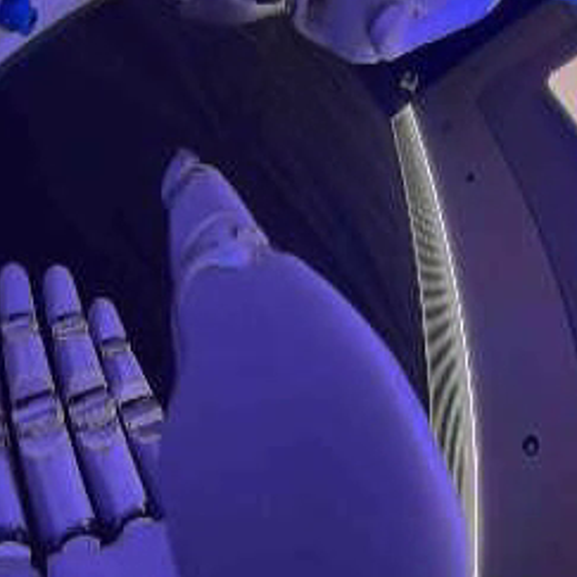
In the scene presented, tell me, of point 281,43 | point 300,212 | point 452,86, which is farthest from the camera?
point 452,86

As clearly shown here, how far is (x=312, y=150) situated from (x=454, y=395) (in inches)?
42.86

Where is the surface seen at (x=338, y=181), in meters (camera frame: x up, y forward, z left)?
(0.364, 1.372, -0.221)

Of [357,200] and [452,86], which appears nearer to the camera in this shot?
[357,200]

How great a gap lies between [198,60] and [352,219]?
0.788 m

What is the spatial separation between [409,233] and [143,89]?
67.85 inches

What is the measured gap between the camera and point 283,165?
3.513 ft

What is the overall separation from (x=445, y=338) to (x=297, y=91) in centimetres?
118.9

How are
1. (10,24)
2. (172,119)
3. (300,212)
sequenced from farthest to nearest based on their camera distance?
(300,212), (172,119), (10,24)

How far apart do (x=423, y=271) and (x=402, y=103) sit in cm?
150.4

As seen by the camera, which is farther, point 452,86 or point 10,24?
point 452,86

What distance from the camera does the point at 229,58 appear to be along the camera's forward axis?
1050mm

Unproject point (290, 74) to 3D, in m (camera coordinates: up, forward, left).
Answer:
(0.791, 1.398, -0.042)

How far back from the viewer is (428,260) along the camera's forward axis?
1.870 m

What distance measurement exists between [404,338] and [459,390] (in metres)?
0.348

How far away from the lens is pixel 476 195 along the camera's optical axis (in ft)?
6.232

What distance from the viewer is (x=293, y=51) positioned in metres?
1.551

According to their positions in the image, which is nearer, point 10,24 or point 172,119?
point 10,24

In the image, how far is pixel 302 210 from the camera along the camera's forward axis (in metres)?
1.073

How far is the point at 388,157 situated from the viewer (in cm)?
218.3

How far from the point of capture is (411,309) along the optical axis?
1.631m

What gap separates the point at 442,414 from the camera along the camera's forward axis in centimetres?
139.4

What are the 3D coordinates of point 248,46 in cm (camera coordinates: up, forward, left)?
(79.8, 119.2, 12.7)
